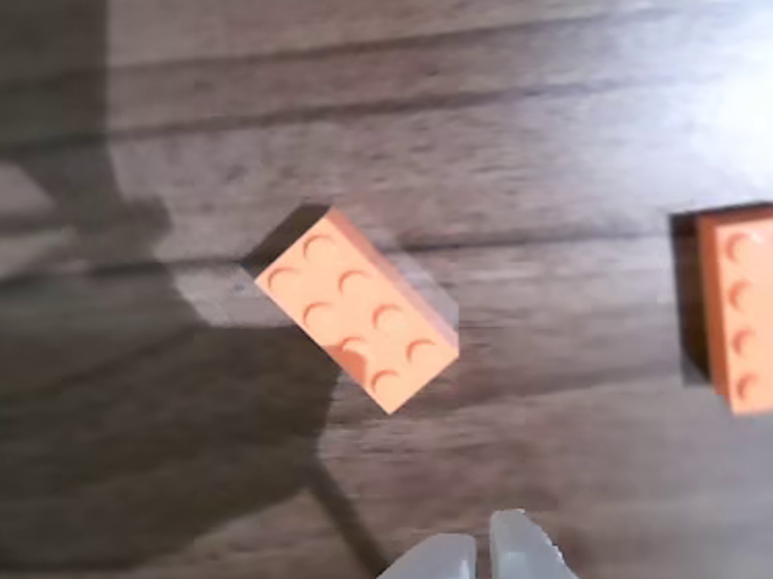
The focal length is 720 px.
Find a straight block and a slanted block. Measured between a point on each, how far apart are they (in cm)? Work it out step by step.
Straight block: pixel (761, 305), depth ≈ 11.3 cm
Slanted block: pixel (356, 309), depth ≈ 11.5 cm
Gap across the image ≈ 6.4 cm
Depth gap = 11.5 - 11.3 = 0.2 cm
Total distance = √(gap across the image² + depth gap²) = √(6.4² + 0.2²) = 6.4 cm
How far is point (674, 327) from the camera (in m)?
0.126
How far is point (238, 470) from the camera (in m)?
0.133
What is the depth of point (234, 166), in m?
0.120
